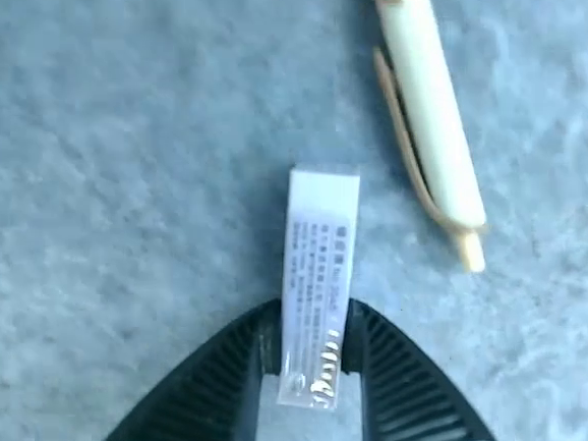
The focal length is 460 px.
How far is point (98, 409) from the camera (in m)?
0.132
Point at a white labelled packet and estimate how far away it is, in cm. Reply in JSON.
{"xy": [321, 224], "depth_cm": 9.9}
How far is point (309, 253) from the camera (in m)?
0.102
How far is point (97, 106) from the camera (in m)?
0.106
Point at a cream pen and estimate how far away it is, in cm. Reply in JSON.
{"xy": [426, 118], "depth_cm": 10.0}
